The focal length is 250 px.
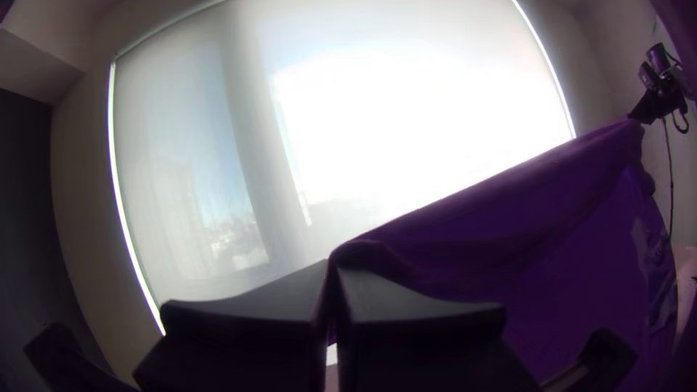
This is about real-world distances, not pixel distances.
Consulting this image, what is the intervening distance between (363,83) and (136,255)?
3.136 feet

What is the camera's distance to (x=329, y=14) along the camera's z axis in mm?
666

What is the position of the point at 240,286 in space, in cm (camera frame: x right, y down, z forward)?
(-26.8, 25.4, 68.3)

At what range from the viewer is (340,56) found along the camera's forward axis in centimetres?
67.6

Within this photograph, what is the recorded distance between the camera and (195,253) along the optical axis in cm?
68.2

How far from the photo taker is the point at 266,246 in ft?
2.247

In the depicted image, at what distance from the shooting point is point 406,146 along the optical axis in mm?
693

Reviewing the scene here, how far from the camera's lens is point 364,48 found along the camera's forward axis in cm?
67.7

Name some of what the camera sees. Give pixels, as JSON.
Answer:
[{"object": "purple-looking cloth", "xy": [567, 240]}]

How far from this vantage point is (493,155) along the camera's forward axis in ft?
2.306

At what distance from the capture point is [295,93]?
2.228ft

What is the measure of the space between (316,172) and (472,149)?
49.9 cm

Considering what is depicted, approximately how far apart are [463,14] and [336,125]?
72.9 centimetres

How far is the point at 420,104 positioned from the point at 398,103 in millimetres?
71

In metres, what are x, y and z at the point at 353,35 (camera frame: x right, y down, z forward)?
(0.071, -0.529, 0.673)
